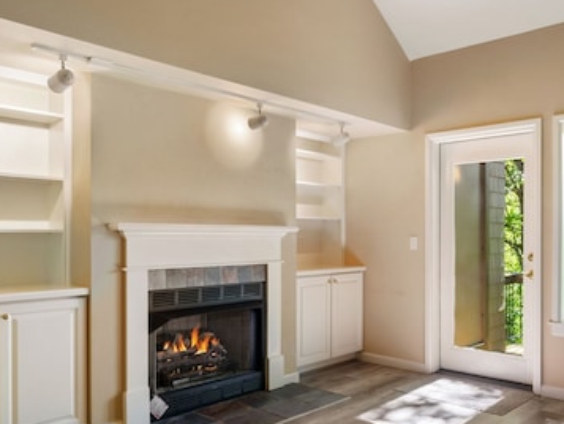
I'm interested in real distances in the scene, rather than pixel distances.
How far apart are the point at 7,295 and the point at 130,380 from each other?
89 cm

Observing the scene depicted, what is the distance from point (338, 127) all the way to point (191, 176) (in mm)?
1565

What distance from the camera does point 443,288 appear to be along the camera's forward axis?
4614mm

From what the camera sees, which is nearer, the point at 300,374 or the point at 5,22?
the point at 5,22

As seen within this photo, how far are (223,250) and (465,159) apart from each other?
7.35 ft

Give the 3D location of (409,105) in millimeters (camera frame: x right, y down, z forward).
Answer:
(1194, -988, 4803)

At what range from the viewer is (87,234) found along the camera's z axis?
3432mm

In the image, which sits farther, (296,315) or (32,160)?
(296,315)

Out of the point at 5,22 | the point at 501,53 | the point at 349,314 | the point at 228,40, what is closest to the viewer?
the point at 5,22

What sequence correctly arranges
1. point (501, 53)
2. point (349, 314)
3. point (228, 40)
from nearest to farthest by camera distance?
point (228, 40), point (501, 53), point (349, 314)

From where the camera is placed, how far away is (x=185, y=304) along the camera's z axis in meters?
3.80

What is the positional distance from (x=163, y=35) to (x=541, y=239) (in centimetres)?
298

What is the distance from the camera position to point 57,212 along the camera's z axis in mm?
3743

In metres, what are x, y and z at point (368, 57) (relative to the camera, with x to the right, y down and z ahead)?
(0.74, -1.28, 4.42)

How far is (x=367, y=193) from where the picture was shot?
5162mm

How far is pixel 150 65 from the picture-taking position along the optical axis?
3235mm

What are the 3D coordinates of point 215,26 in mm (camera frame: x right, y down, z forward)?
(-378, -1119, 3373)

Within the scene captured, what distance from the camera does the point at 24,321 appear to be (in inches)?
126

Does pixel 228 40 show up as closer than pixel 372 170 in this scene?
Yes

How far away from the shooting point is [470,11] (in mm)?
4098

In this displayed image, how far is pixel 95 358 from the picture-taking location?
3.42 metres

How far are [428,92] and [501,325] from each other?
7.13 feet

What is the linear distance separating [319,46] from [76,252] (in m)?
2.20
